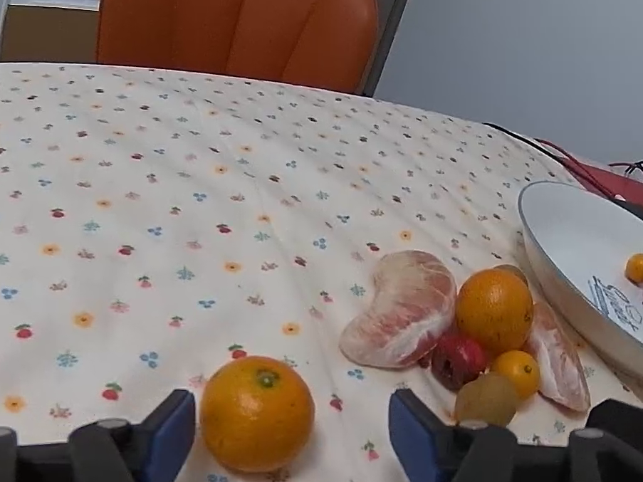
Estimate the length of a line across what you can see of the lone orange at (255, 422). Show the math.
Actual size ≈ 4.0 cm
Endpoints: (251, 475), (262, 356)
Size in the image = √((262 − 251)² + (475 − 356)²) = 120 px
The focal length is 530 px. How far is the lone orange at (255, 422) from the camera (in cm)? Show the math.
Depth = focal length × actual size ÷ size in the image = 530 × 4.0 ÷ 120 = 17.7 cm
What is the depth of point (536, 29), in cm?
117.4
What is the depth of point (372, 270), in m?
0.29
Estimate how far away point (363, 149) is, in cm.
41.4
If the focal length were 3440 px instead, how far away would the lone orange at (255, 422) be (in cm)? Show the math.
Depth = focal length × actual size ÷ size in the image = 3440 × 4.0 ÷ 120 = 114.7 cm
